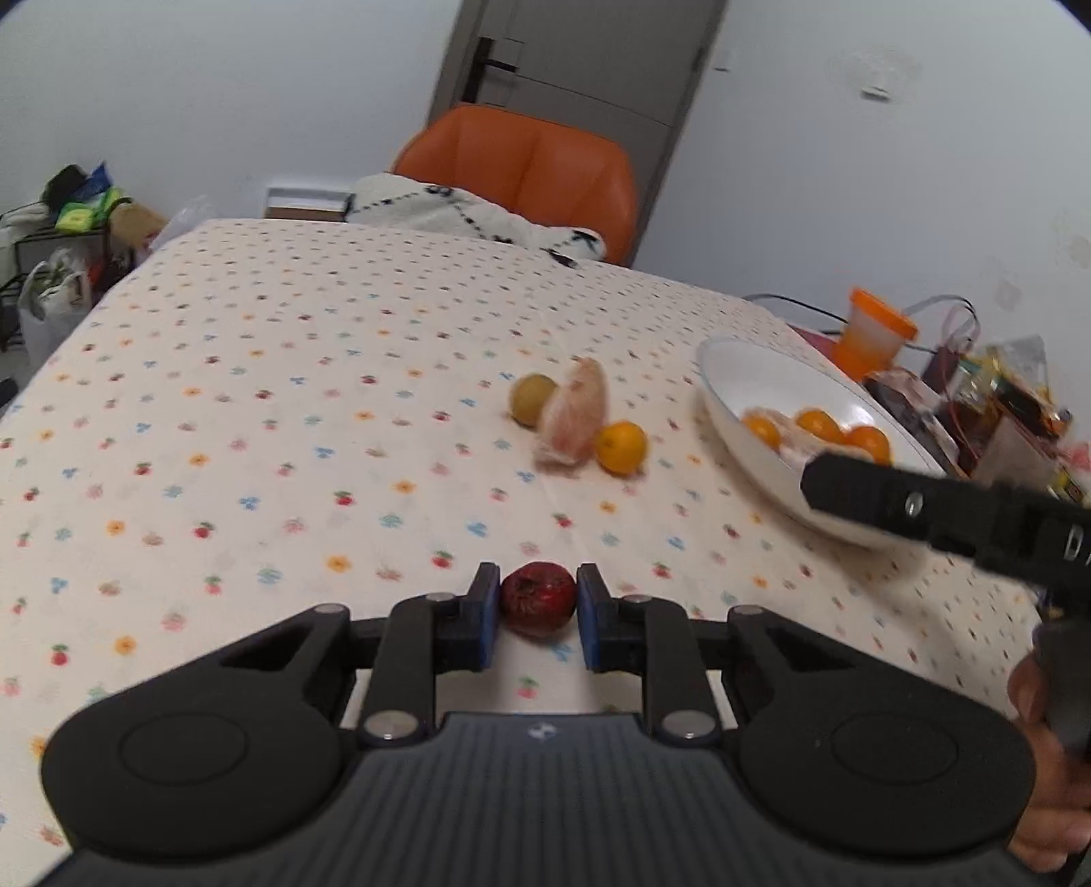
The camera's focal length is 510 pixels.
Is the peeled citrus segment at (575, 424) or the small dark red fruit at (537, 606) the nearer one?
The small dark red fruit
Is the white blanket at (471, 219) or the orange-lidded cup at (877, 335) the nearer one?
The orange-lidded cup
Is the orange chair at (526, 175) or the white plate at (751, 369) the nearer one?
The white plate
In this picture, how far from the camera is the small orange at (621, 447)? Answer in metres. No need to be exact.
0.23 m
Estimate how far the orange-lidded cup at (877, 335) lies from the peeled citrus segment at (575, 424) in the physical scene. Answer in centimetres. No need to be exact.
48 cm
